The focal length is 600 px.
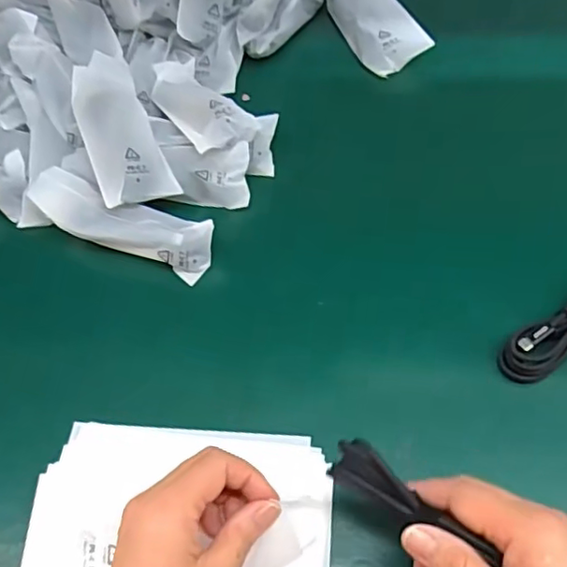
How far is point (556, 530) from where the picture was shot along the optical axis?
27.1 centimetres

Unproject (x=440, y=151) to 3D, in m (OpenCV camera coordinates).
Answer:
(0.144, -0.121, 0.547)

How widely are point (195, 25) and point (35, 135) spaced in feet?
0.571

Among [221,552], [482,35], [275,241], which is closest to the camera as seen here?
[221,552]

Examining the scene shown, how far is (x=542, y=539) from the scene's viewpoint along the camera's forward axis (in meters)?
0.267

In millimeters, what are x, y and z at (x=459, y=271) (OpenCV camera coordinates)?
(160, -11, 540)

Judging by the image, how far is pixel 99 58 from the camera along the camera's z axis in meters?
0.522

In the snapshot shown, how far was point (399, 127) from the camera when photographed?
551 mm

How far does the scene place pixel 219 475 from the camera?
0.316 metres

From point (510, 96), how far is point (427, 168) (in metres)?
0.103

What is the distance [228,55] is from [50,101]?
0.166m

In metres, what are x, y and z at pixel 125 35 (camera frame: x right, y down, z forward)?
(-0.149, -0.234, 0.562)

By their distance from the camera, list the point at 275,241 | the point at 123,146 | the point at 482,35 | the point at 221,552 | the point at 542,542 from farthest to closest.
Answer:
the point at 482,35 > the point at 275,241 > the point at 123,146 > the point at 221,552 > the point at 542,542

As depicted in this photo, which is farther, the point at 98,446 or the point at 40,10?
the point at 40,10

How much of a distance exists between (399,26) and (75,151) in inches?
12.36

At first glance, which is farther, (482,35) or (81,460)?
(482,35)

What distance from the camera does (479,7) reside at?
62.2 cm

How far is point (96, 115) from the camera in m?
0.498

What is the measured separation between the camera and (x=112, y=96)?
508mm

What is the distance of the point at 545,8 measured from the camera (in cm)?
61.5

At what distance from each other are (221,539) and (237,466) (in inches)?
1.48

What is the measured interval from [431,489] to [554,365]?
14.5cm

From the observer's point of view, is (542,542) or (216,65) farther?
(216,65)
